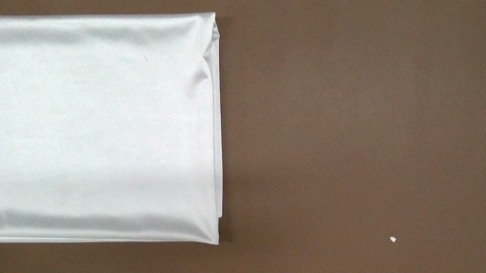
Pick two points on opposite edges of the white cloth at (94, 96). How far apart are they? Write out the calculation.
True span ≈ 34.6 cm
Edges: (94, 16), (94, 240)
Span in pixels = 240 - 16 = 224 px
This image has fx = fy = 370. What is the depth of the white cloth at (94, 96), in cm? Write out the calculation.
Distance = focal length × true span / span in pixels = 370 × 34.6 / 224 = 57.2 cm
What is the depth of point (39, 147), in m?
0.579
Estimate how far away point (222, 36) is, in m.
0.555
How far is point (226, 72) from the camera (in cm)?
56.3
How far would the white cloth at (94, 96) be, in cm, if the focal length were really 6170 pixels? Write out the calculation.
Distance = focal length × true span / span in pixels = 6170 × 34.6 / 224 = 953.0 cm
